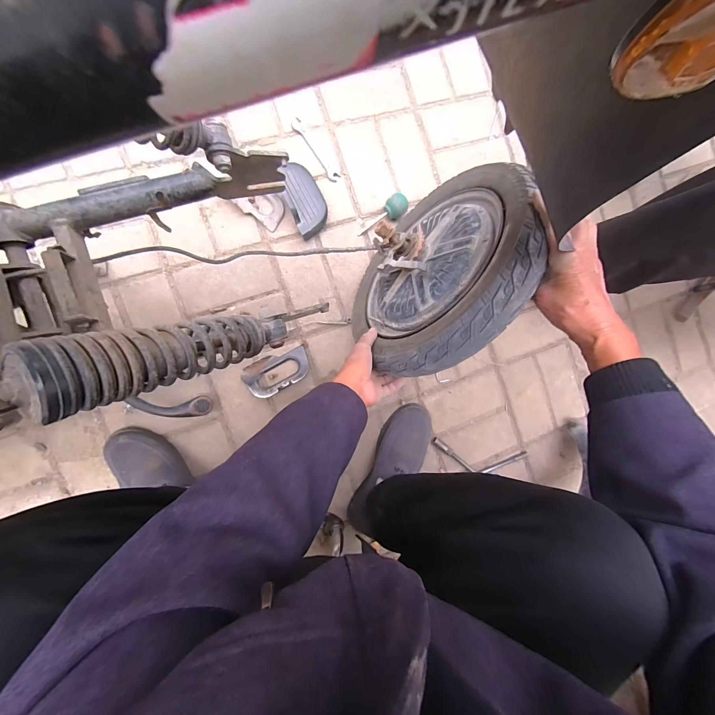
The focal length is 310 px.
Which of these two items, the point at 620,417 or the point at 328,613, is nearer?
the point at 328,613

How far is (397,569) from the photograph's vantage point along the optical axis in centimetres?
19.6

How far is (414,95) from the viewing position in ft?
2.293

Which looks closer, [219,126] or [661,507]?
[661,507]

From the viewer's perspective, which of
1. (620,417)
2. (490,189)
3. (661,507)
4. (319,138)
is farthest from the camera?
(319,138)

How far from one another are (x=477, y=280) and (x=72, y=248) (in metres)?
0.470

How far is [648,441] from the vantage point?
0.282m

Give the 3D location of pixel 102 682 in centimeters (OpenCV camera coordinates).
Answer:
(-12.6, 16.1, 15.3)

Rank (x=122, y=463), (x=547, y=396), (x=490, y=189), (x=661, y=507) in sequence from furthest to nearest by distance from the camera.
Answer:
(x=547, y=396)
(x=122, y=463)
(x=490, y=189)
(x=661, y=507)

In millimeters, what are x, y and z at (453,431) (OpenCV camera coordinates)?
(220, 168, 706)

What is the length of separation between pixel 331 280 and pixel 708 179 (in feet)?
1.894

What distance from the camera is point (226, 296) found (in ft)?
2.053

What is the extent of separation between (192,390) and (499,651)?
23.53 inches

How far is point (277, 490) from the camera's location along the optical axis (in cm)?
27.7

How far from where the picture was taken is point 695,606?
21.4cm

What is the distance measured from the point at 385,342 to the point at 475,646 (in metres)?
0.353

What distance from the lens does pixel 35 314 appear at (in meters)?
0.345

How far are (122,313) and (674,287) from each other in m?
1.258

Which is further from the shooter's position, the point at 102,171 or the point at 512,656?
the point at 102,171

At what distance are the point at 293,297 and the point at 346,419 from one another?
0.368m

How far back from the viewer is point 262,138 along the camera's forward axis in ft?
2.055

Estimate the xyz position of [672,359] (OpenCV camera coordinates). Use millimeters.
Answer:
(858, 6, 843)

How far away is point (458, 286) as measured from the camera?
1.364 feet
